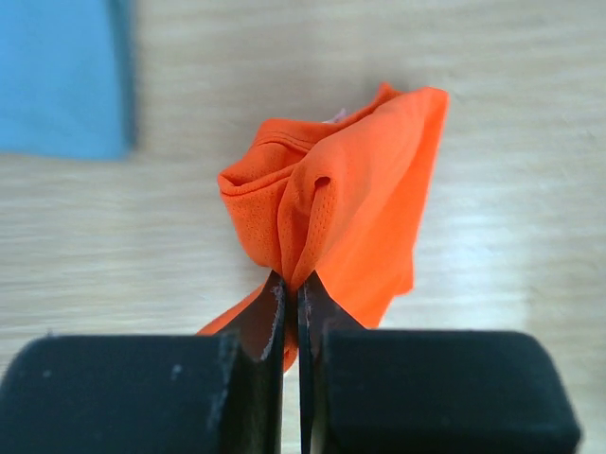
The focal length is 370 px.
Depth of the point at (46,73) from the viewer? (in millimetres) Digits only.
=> 289
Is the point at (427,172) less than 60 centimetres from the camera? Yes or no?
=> Yes
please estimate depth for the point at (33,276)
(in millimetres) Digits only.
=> 347
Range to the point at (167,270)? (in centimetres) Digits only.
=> 33.9
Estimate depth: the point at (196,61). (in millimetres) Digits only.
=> 304
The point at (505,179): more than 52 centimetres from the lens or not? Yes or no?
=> No
